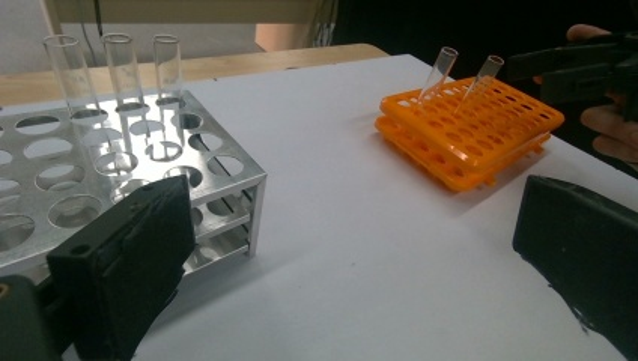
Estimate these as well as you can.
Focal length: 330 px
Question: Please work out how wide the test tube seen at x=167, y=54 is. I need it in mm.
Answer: 15 millimeters.

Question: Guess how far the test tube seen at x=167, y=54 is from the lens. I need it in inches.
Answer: 8 inches.

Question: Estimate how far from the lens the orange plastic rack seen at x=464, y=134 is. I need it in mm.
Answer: 332 millimeters.

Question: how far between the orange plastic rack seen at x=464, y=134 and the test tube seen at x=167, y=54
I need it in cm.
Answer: 28 centimeters.

